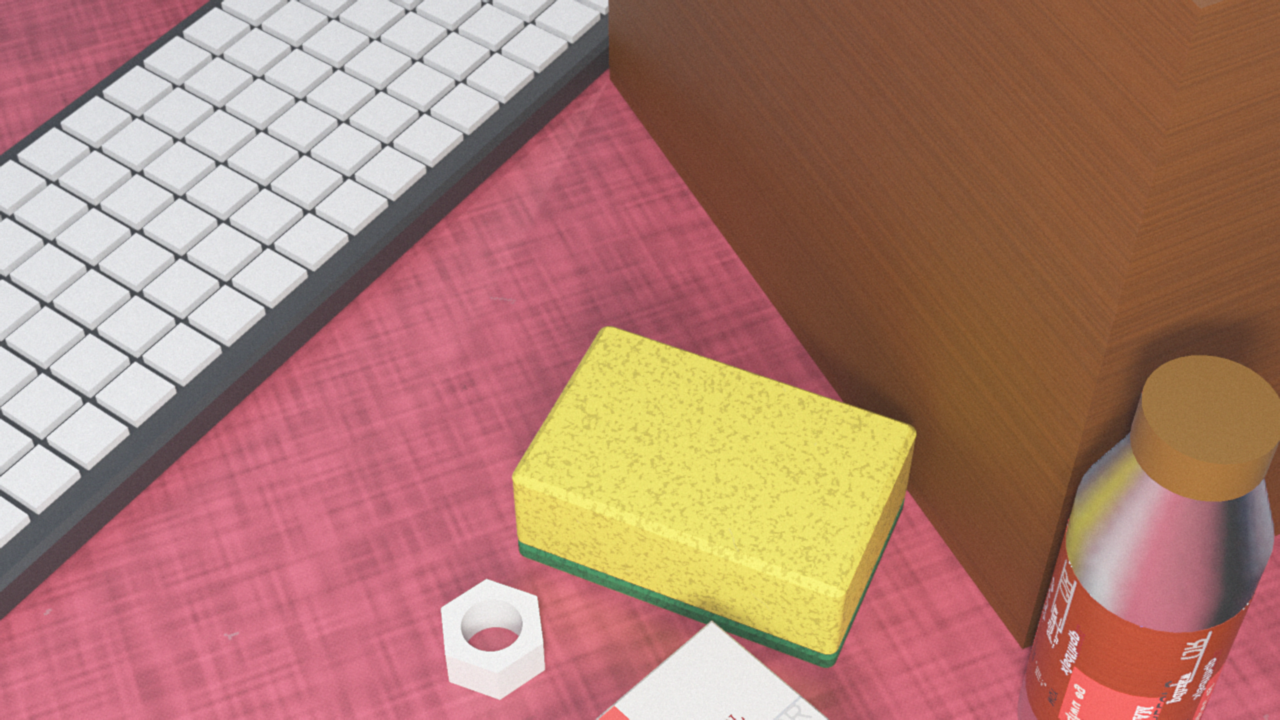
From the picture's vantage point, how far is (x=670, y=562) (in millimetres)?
512

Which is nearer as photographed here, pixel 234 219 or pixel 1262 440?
pixel 1262 440

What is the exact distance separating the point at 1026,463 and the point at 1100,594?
0.174 feet

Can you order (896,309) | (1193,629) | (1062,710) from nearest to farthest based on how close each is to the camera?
1. (1193,629)
2. (1062,710)
3. (896,309)

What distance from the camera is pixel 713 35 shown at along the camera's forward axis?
0.57 meters

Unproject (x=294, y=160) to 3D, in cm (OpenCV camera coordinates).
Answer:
(-11.2, -6.5, 62.7)

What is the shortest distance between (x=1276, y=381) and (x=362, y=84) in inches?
12.54

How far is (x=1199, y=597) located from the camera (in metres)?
0.43

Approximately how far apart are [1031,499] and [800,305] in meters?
0.12

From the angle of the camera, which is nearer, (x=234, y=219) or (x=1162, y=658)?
(x=1162, y=658)

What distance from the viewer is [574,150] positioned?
2.138 feet

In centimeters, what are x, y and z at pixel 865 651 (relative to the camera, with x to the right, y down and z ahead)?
(6.1, 7.9, 52.3)

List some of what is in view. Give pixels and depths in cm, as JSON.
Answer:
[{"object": "nut", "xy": [485, 614], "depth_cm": 52.2}]

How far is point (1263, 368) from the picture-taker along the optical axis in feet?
1.54

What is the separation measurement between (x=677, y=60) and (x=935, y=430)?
15.7cm

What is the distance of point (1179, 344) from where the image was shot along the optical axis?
17.43 inches

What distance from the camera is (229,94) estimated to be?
646mm

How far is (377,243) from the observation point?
60.4 cm
